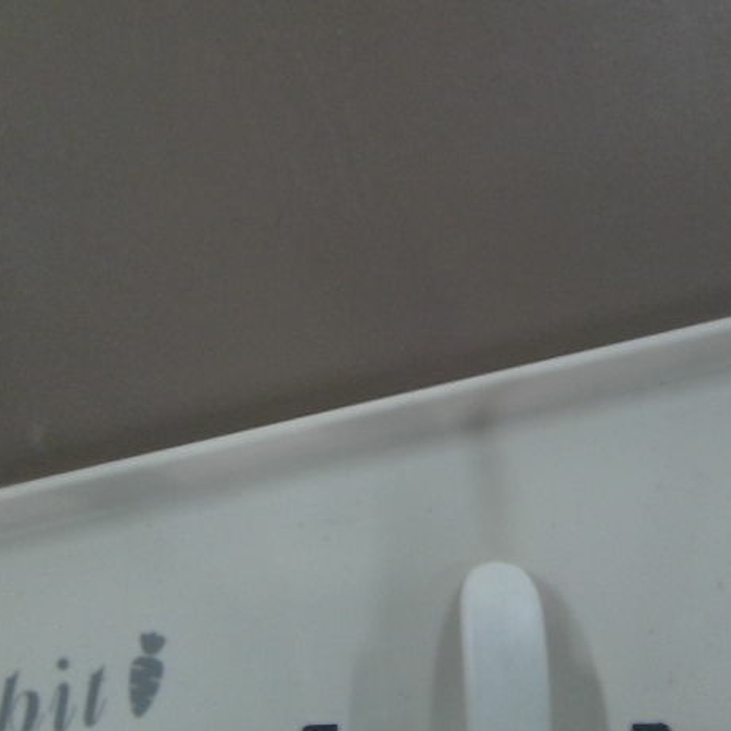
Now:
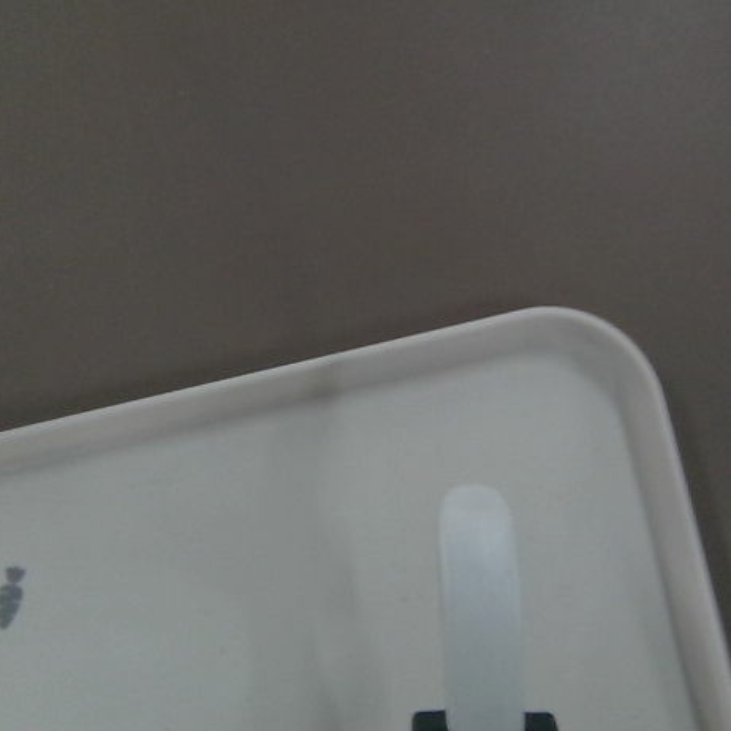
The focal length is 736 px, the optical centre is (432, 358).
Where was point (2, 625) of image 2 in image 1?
[137, 711]
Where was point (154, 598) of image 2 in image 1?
[333, 675]
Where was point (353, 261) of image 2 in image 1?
[571, 235]
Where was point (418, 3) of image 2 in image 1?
out of view
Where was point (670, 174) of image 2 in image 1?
out of view
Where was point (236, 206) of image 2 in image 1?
[420, 166]
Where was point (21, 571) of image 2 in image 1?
[160, 640]
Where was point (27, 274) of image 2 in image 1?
[158, 253]
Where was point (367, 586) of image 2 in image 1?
[611, 658]
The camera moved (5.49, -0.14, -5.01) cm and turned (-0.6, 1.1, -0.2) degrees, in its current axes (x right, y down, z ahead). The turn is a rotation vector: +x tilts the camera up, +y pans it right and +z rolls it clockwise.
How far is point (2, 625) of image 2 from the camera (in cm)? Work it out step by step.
In image 1: (137, 711)
Lens distortion: small
With the camera's turn undone = (137, 711) rotated by (0.6, -1.1, 0.2) degrees = (121, 703)
Parallax in x = 121 - 2 = 119 px
Pixels from centre = 121 - 432 = -311 px
Depth = (focal length * move right - pixels from centre * move ahead) / parallax = (736 * 5.49 - (-311) * (-5.01)) / 119 = (4040.64 - 1558.11) / 119 = 2482.53 / 119 = 20.9 cm
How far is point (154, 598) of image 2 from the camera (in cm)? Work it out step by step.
In image 1: (333, 675)
Lens distortion: small
With the camera's turn undone = (333, 675) rotated by (0.6, -1.1, 0.2) degrees = (318, 666)
Parallax in x = 318 - 154 = 164 px
Pixels from centre = 318 - 432 = -114 px
Depth = (focal length * move right - pixels from centre * move ahead) / parallax = (736 * 5.49 - (-114) * (-5.01)) / 164 = (4040.64 - 571.14) / 164 = 3469.5 / 164 = 21.2 cm
